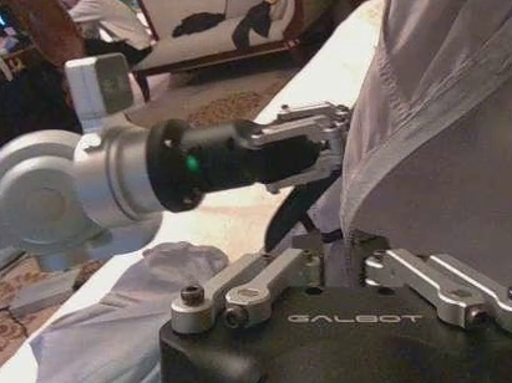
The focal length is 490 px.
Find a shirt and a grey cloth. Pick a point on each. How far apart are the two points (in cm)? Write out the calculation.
Shirt: at (97, 11), depth ≈ 356.8 cm
Grey cloth: at (97, 356), depth ≈ 54.9 cm
Gap across the image ≈ 176.8 cm
Depth gap = 356.8 - 54.9 = 301.9 cm
Straight-line distance = √(gap across the image² + depth gap²) = √(176.8² + 301.9²) = 349.9 cm
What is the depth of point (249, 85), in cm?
366.5
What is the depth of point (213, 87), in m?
3.929
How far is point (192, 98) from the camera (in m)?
3.826
